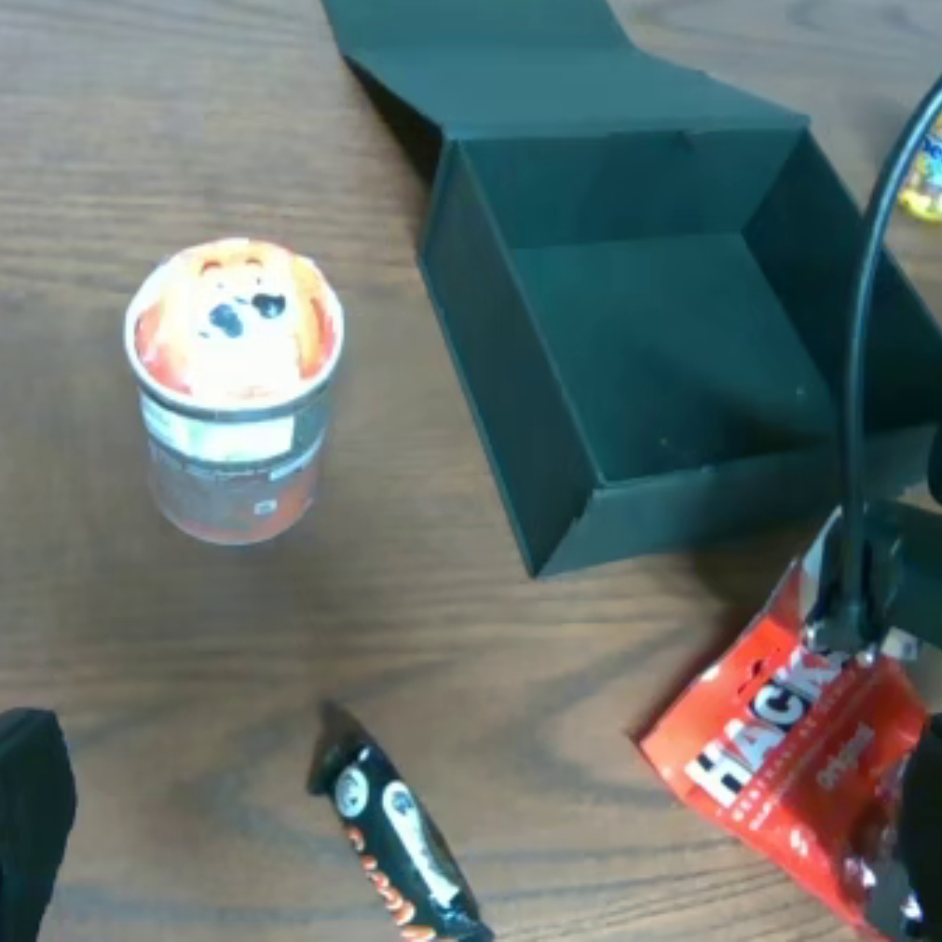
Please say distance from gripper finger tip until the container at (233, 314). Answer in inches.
roughly 9 inches
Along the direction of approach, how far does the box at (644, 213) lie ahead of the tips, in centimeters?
roughly 42 centimeters
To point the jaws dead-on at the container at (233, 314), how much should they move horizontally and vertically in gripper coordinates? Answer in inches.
left: 3 inches, then down: 1 inch
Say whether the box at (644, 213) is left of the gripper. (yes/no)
no
